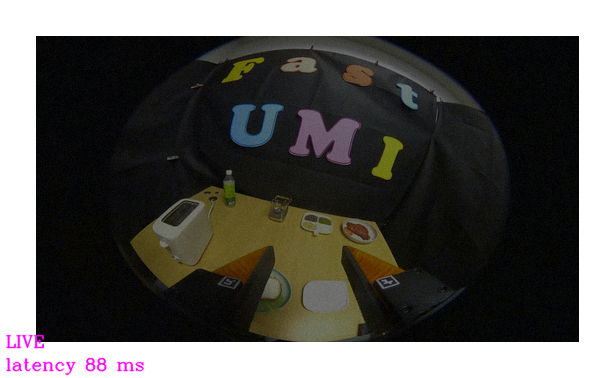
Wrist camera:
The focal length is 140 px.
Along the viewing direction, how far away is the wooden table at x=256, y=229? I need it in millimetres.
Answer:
about 555mm
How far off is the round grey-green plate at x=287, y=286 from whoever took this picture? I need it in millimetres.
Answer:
about 315mm
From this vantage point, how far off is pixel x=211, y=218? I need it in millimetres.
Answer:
about 531mm
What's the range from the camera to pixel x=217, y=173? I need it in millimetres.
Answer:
about 795mm
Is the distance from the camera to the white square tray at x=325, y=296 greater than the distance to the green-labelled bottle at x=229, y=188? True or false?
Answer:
false
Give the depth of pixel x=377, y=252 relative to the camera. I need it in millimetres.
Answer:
about 528mm
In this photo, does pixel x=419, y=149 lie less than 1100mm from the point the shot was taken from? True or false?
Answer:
true
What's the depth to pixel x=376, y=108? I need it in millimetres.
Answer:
about 570mm
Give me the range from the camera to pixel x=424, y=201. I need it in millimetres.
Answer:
about 704mm
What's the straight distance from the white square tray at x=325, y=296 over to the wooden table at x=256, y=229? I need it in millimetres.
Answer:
about 413mm
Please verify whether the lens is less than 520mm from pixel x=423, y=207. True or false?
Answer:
false
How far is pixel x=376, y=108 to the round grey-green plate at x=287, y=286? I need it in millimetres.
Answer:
about 997mm
